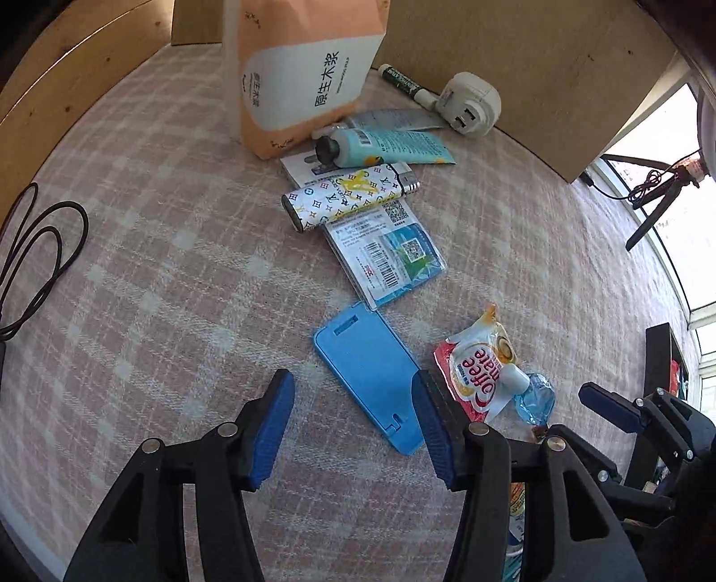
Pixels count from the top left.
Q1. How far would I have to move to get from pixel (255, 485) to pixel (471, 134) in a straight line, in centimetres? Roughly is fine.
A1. roughly 26 centimetres

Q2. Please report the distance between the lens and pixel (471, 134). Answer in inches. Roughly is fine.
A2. I'd estimate 7 inches.

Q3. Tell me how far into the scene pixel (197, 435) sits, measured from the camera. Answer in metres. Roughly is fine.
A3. Somewhere near 0.10 metres.

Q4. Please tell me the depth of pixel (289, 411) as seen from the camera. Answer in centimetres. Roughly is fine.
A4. Approximately 11 centimetres.

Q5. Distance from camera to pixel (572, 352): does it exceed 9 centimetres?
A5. Yes

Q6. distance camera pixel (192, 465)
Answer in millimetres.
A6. It's roughly 61 millimetres from the lens.

